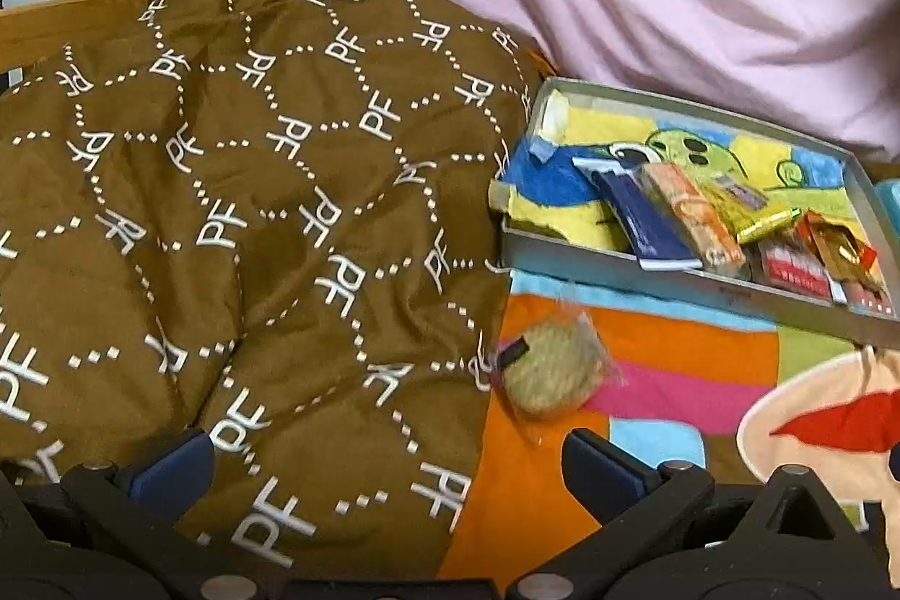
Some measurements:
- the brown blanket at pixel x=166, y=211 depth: 30 cm
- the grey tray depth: 33 cm
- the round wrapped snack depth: 27 cm
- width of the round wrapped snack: 6 cm
